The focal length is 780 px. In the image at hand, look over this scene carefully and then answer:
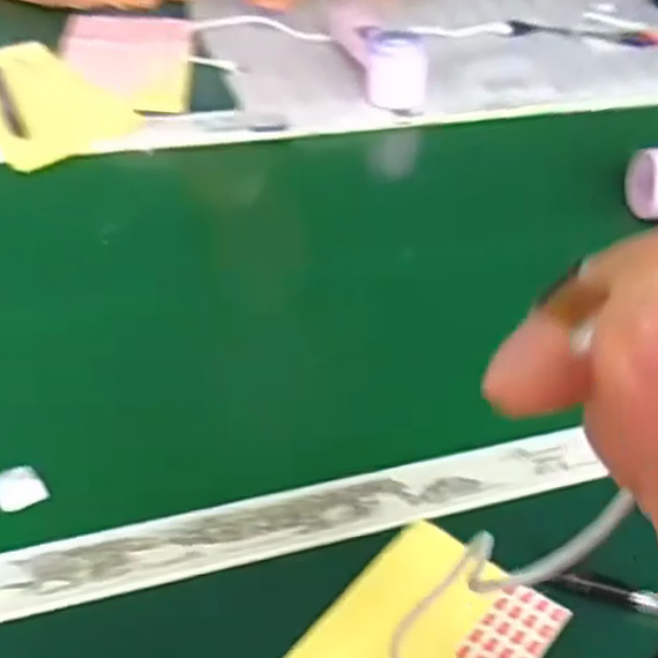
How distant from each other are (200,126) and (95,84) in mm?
114

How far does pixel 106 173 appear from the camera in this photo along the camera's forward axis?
71.2 cm

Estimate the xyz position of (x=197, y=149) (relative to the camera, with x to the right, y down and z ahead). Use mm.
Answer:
(-109, -148, 745)

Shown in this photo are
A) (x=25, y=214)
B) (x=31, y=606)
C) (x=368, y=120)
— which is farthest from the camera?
(x=368, y=120)

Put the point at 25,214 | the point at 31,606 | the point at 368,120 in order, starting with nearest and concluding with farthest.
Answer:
the point at 31,606 < the point at 25,214 < the point at 368,120

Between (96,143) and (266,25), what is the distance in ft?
0.862

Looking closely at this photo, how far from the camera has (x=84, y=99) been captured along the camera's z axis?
0.786 meters

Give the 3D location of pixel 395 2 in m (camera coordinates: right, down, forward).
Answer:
(0.086, -0.376, 1.023)

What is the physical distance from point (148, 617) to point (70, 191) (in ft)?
1.155

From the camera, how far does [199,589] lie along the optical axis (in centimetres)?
59.8

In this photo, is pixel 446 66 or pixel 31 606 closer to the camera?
pixel 31 606

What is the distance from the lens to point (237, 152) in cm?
75.7

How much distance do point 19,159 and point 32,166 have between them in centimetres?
1.3

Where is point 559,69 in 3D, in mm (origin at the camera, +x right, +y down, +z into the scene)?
(245, -264, 862)

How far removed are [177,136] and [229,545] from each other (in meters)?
0.436

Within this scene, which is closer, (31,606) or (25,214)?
(31,606)

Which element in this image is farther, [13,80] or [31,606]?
[13,80]

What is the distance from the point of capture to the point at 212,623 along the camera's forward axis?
0.592m

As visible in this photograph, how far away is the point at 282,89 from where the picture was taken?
81.0cm

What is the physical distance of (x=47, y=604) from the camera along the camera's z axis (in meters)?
0.398

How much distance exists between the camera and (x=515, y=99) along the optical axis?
83.8 cm

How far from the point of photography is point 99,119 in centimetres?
76.3

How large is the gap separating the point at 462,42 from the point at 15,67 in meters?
0.433
